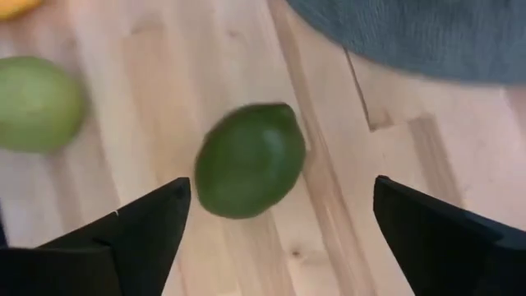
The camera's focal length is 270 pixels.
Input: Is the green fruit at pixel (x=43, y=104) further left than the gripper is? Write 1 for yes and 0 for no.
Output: 1
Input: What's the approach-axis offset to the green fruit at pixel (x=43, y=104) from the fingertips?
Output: about 11.0 centimeters
